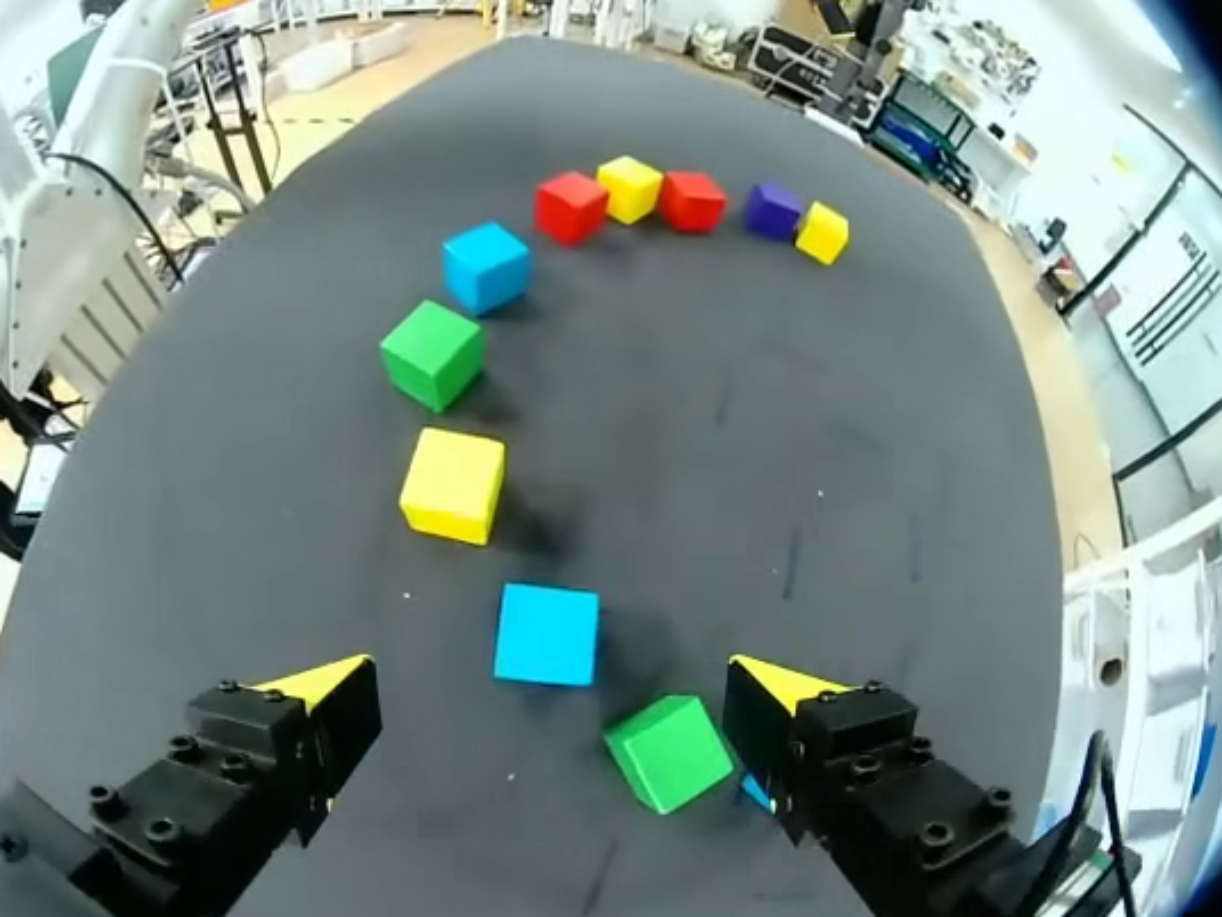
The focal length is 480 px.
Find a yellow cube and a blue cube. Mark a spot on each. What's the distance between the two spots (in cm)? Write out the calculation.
Yellow cube: pixel (454, 475), depth ≈ 16.0 cm
Blue cube: pixel (546, 623), depth ≈ 14.6 cm
Offset across the image ≈ 5.6 cm
Depth offset = 16.0 − 14.6 = 1.4 cm
Total distance = √(offset across the image² + depth offset²) = √(5.6² + 1.4²) = 5.8 cm
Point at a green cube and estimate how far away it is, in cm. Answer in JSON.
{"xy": [669, 749], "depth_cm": 13.6}
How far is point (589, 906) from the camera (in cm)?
13.5
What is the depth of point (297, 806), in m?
0.06
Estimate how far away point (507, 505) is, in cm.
19.0
